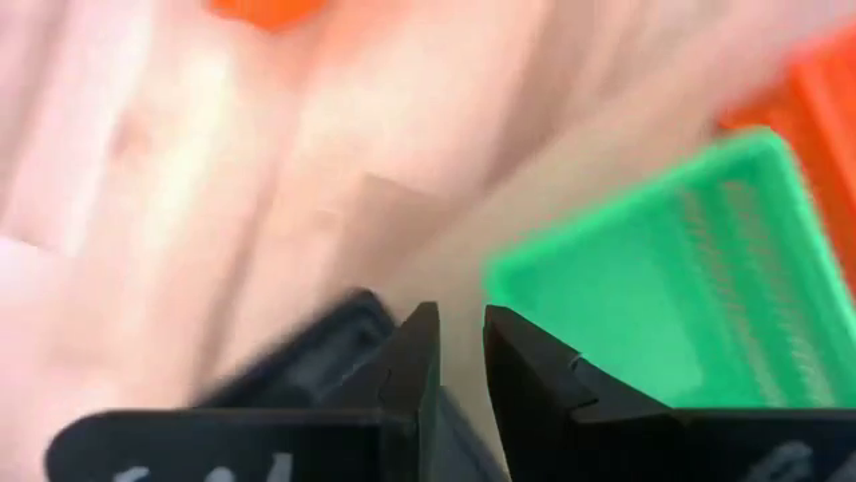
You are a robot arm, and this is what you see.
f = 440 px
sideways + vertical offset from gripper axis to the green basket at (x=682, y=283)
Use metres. 0.116 to the right, 0.038 down
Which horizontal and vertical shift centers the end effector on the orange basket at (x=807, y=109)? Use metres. 0.146 to the right, 0.045 up
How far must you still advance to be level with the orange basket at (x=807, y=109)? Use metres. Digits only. 0.090
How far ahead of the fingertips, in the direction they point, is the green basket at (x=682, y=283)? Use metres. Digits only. 0.097
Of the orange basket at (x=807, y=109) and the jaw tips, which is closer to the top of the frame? the orange basket at (x=807, y=109)
